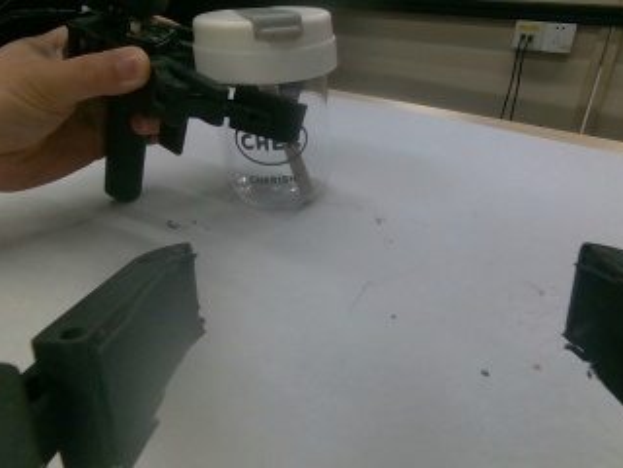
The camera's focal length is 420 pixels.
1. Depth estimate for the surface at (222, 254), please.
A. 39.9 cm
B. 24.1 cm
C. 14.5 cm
B
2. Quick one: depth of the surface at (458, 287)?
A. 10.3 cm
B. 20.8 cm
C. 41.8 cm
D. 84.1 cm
B
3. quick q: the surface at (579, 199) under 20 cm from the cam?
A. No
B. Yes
A
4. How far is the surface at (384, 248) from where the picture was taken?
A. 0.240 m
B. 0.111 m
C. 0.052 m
A
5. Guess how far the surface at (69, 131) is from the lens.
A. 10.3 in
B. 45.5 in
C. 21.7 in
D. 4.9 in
A
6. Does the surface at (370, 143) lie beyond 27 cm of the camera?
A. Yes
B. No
A
